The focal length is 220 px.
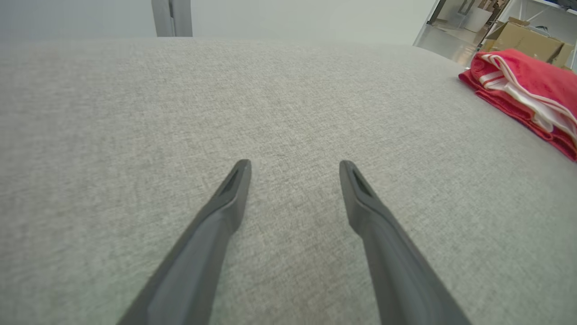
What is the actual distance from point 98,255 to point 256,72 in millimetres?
161

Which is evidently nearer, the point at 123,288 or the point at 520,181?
the point at 123,288

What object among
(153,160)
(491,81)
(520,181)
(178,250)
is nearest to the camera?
(178,250)

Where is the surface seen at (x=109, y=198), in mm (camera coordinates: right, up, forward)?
(-74, -18, 87)

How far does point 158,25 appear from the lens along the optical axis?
0.458m

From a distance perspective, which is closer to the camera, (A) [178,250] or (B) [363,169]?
(A) [178,250]

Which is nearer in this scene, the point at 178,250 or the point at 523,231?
the point at 178,250

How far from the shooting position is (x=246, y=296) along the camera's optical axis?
75 millimetres

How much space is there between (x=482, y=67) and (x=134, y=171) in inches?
15.61

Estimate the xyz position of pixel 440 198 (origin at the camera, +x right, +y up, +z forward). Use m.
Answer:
(0.091, -0.026, 0.130)

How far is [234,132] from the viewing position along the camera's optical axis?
0.129 metres

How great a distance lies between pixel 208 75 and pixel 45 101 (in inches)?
3.83

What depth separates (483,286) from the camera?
10.0cm

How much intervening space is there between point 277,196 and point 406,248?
0.058 meters

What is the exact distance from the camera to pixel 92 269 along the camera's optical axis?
70 mm

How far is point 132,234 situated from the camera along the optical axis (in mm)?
80

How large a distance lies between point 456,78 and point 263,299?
0.404 m

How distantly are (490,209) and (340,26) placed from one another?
2.368 feet

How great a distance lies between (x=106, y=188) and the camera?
0.294 feet

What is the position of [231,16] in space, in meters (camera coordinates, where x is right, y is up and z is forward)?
(-0.138, 0.332, 0.520)

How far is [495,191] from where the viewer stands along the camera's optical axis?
0.492 ft

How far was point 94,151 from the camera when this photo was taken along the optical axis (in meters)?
0.101

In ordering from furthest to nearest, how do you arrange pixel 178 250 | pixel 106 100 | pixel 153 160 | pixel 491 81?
pixel 491 81 > pixel 106 100 > pixel 153 160 > pixel 178 250
